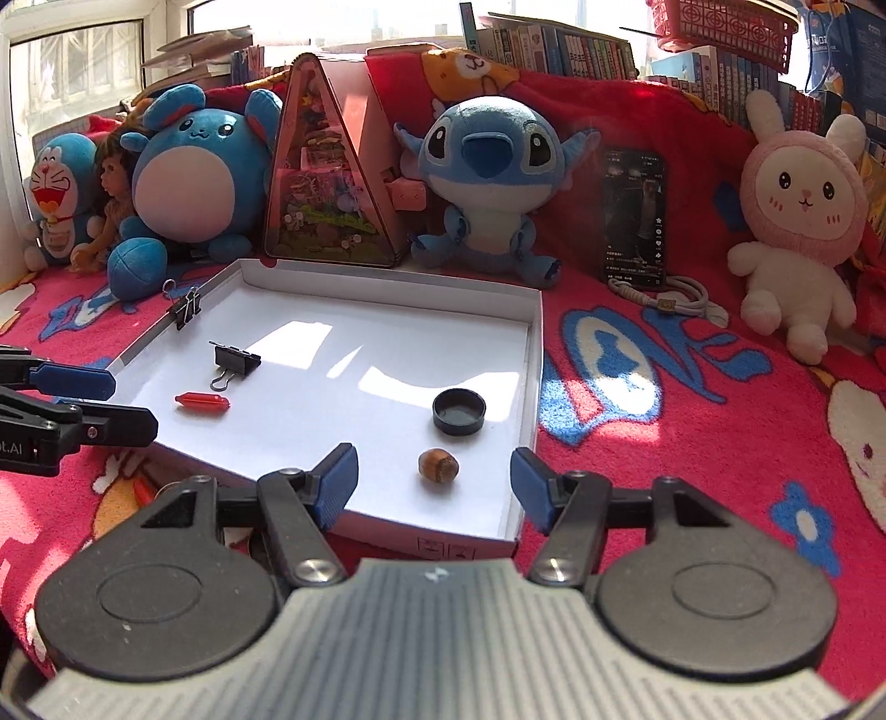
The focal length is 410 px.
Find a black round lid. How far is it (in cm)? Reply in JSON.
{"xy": [459, 411], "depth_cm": 26.0}
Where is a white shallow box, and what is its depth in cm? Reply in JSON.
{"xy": [358, 348], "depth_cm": 31.8}
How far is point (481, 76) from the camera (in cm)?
40.5
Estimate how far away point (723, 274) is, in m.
0.395
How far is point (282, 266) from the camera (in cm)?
37.9
